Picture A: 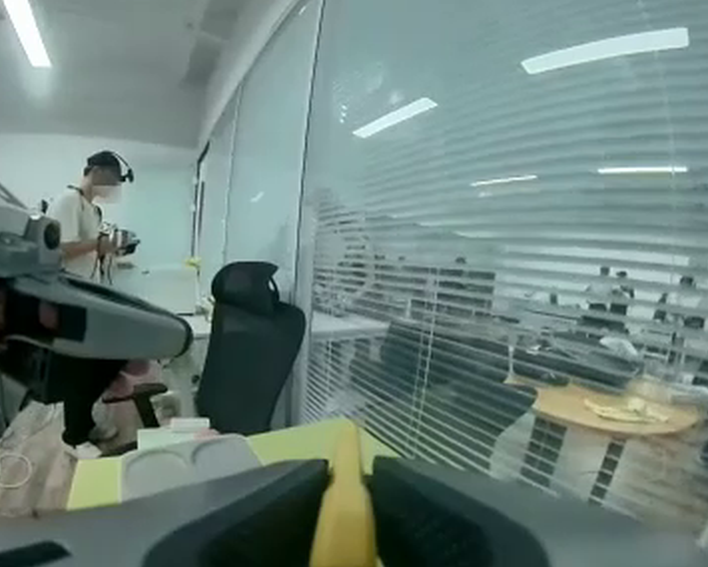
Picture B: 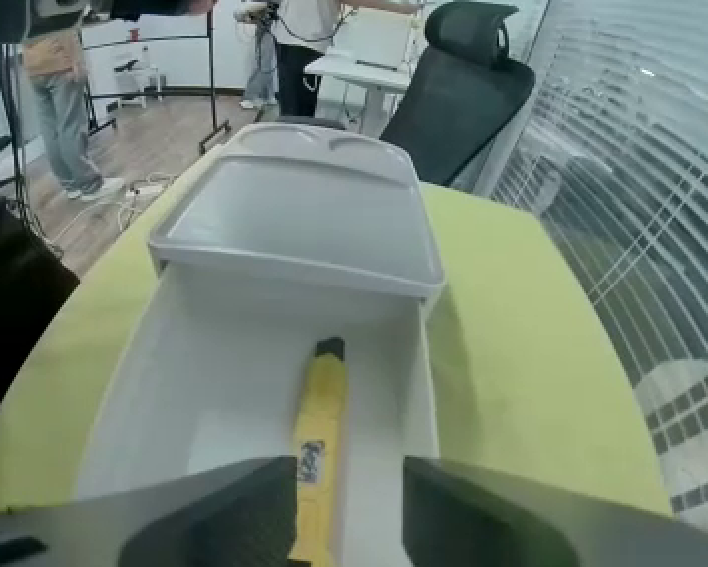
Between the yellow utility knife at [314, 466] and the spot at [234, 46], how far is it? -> 4.28 meters
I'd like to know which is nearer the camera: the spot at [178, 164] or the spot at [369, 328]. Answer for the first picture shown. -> the spot at [369, 328]
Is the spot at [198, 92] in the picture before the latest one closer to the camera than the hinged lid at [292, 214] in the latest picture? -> nope
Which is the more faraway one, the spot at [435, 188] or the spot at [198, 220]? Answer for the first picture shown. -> the spot at [198, 220]
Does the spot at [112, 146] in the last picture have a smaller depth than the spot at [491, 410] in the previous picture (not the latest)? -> nope
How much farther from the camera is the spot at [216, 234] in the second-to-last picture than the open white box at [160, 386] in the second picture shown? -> 1.90 meters
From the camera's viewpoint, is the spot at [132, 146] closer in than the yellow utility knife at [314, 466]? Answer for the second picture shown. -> nope
